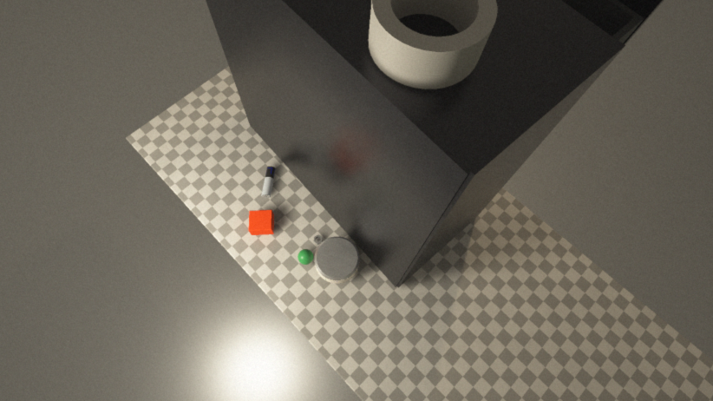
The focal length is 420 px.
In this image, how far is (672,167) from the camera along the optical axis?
6.035ft

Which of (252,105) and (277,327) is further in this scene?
(277,327)

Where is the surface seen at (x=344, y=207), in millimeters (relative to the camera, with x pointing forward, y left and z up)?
(732, 21, -13)

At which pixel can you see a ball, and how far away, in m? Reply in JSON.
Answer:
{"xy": [305, 256], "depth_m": 0.788}

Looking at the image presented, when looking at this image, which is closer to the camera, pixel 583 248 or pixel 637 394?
pixel 637 394

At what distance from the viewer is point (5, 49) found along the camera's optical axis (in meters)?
1.946

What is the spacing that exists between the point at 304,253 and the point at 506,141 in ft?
1.648

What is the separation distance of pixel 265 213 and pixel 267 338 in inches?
33.11

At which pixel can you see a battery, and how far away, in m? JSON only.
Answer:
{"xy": [268, 181], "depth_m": 0.857}

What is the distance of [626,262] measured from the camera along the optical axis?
1666mm

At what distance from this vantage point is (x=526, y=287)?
813 mm

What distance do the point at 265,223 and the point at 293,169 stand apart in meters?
0.128

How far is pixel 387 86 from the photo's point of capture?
1.270 feet

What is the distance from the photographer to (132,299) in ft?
5.029

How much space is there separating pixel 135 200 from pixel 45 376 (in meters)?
0.678

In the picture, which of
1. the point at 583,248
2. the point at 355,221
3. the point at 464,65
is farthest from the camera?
the point at 583,248

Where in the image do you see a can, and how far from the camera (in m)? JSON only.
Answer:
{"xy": [336, 259], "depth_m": 0.783}

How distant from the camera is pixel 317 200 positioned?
34.05 inches

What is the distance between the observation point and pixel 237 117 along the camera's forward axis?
934 millimetres

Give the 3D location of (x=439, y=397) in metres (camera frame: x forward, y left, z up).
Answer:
(0.732, -0.143, -0.341)
